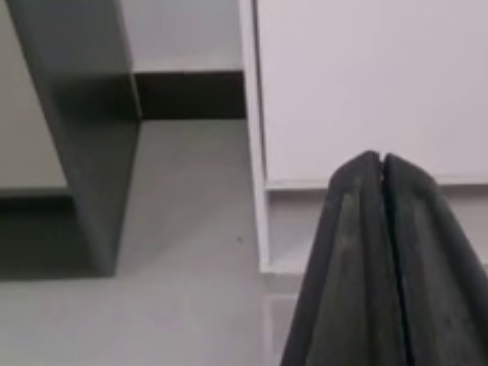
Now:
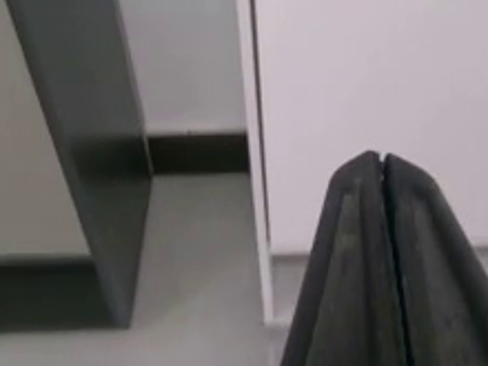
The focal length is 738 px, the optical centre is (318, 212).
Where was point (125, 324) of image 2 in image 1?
[109, 273]
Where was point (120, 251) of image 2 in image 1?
[105, 196]
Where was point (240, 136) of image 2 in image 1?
[237, 75]
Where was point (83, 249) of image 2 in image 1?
[60, 183]
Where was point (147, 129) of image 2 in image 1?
[135, 67]
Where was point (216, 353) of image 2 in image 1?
[208, 303]
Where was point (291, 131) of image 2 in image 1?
[291, 41]
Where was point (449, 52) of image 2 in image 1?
out of view
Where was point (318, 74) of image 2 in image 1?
out of view
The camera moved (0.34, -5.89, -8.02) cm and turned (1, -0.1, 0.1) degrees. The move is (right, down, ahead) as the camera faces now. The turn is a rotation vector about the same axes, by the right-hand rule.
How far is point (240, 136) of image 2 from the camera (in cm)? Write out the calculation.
Match in image 1: (237, 75)
Lens distortion: small
With the camera's turn undone = (237, 75) rotated by (-1, 0.1, -0.1) degrees = (238, 88)
Disparity in y = 88 - 136 = -48 px
Pixels from centre = 88 - 212 = -124 px
Depth = (focal length * move down - pixels from centre * move ahead) / disparity = (738 * (-5.89) - (-124) * (-8.02)) / (-48) = (-4346.82 - 994.48) / (-48) = -5341.3 / (-48) = 111.3 cm
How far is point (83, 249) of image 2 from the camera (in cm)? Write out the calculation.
Match in image 1: (60, 183)
Lens distortion: small
With the camera's turn undone = (60, 183) rotated by (-1, 0.1, -0.1) degrees = (62, 196)
Disparity in y = 196 - 249 = -53 px
Pixels from centre = 196 - 212 = -16 px
Depth = (focal length * move down - pixels from centre * move ahead) / disparity = (738 * (-5.89) - (-16) * (-8.02)) / (-53) = (-4346.82 - 128.32) / (-53) = -4475.14 / (-53) = 84.4 cm
